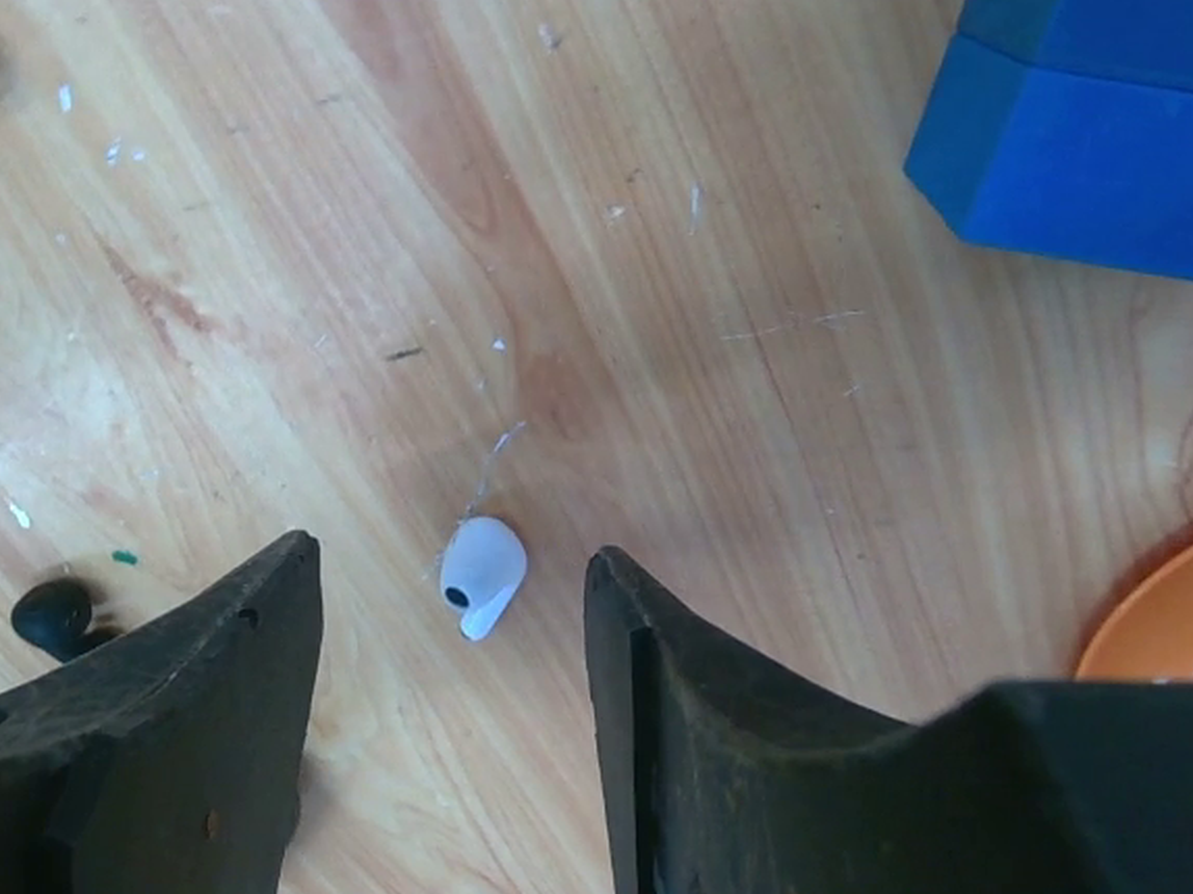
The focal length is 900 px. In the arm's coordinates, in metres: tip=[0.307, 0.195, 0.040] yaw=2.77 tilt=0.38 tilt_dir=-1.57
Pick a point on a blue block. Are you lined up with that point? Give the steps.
Blue block: pixel (1085, 169)
Where the gripper would land: (474, 476)
Error right in the picture ≈ 0.075 m
Error up in the picture ≈ 0.068 m
Picture right, in the arm's axes = (cos(yaw), sin(yaw)) = (cos(2.77), sin(2.77)) = (-0.932, 0.363)
Picture up, in the arm's axes = (-sin(yaw), cos(yaw)) = (-0.363, -0.932)
Move = error right * picture right + error up * picture up = 0.075 * (-0.932, 0.363) + 0.068 * (-0.363, -0.932) = (-0.095, -0.036) m
Goal = tip + move = (0.307, 0.195) + (-0.095, -0.036) = (0.212, 0.159) m
Distance to move = sqrt((-0.095)^2 + (-0.036)^2) = 0.102 m
Lined up (within 0.02 m)? 0.102 >= 0.02, so no
